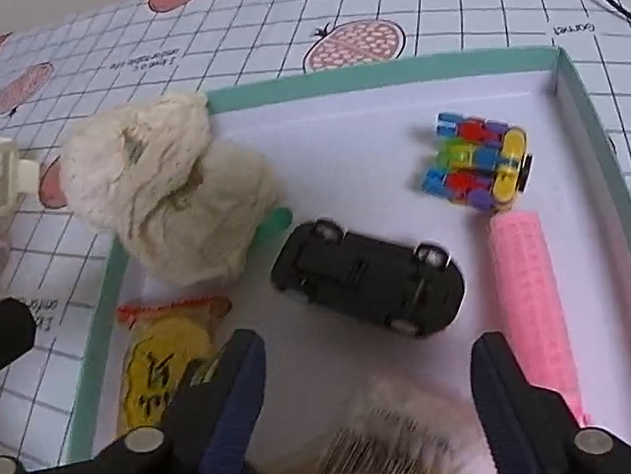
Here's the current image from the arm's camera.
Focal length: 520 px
Could you estimate how far the yellow snack packet at column 169, row 335 is from the camera? Answer in millimeters. Leave out the unit.
194
Determine the physical width of the black toy car at column 411, row 290. Answer in millimeters. Leave out the unit.
32
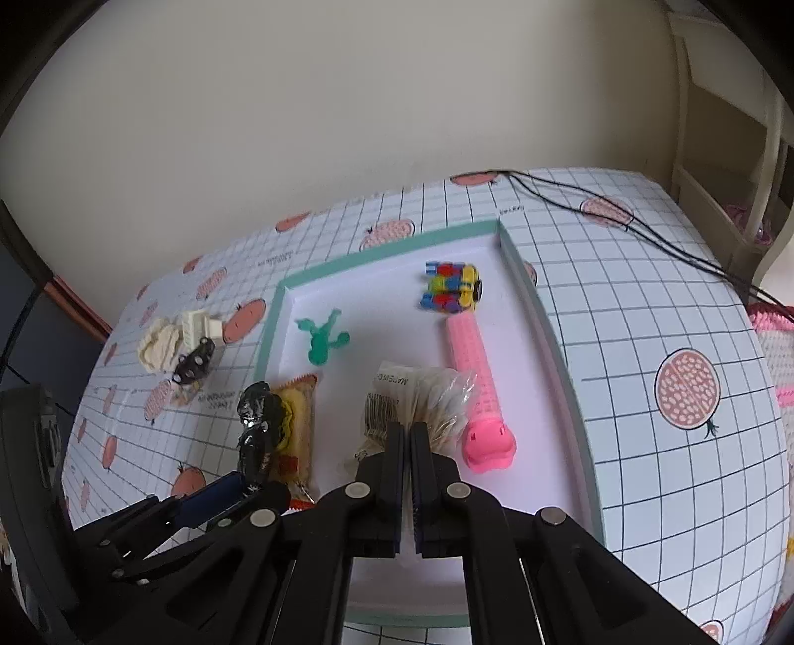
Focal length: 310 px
Could you estimate how far the multicoloured block toy at column 456, row 285 is from the camera? Answer in millimeters. Leave out the unit.
214
Determine the physical width of the multicoloured block toy at column 456, row 285. Answer in millimeters. Leave out the unit.
40
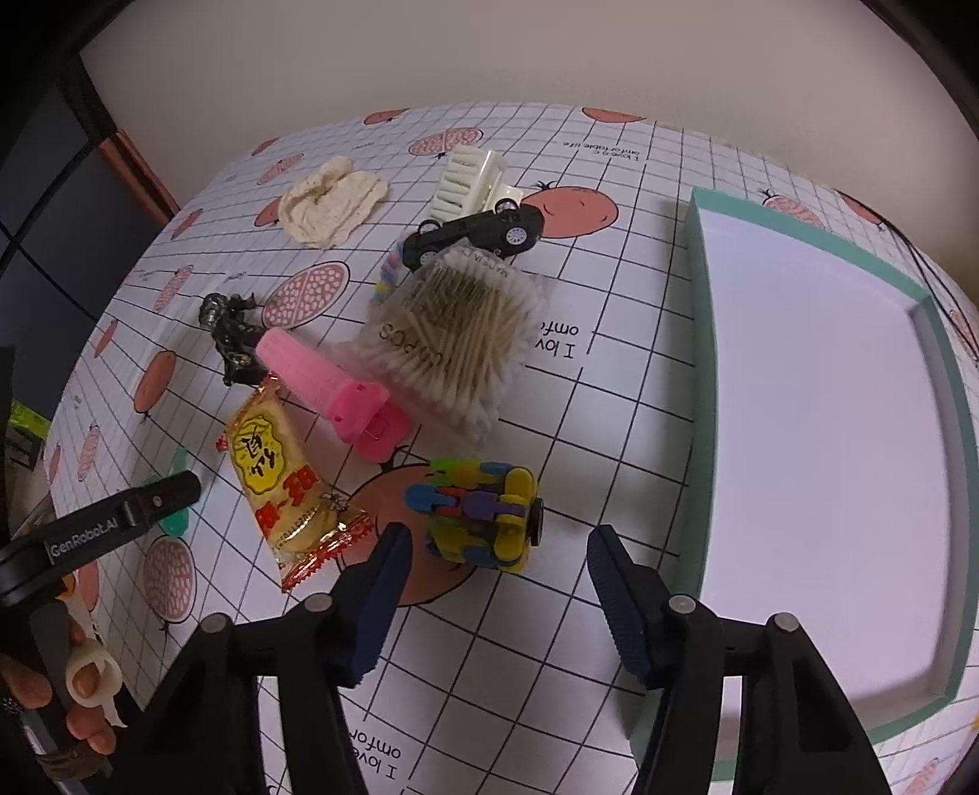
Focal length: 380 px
Could you estimate how far the yellow snack packet at column 304, row 520 is from the camera? Answer in millimeters. Leave out the unit.
138
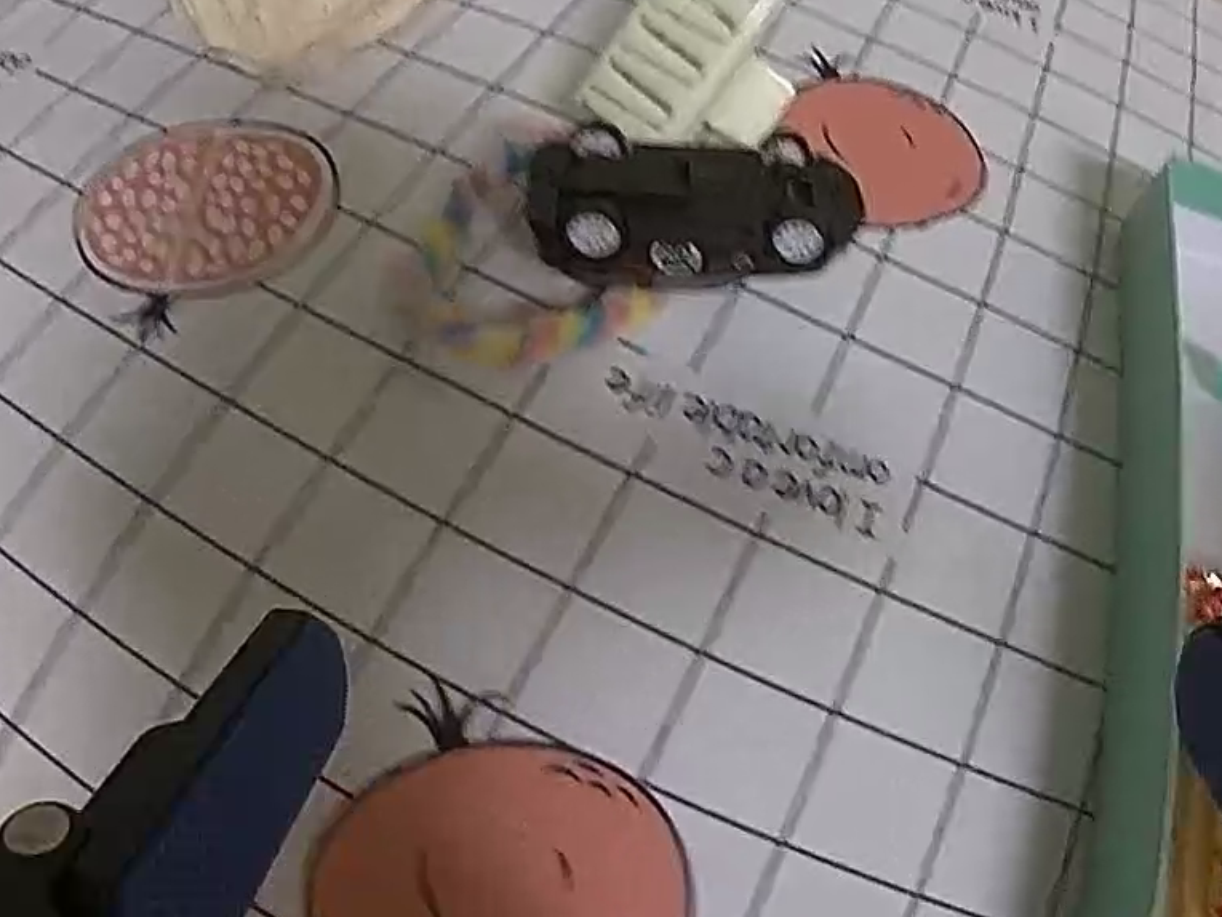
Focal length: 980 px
Could you estimate how far the black toy car at column 613, row 212 is from the camera? Answer in millimeters. Leave out the unit.
202
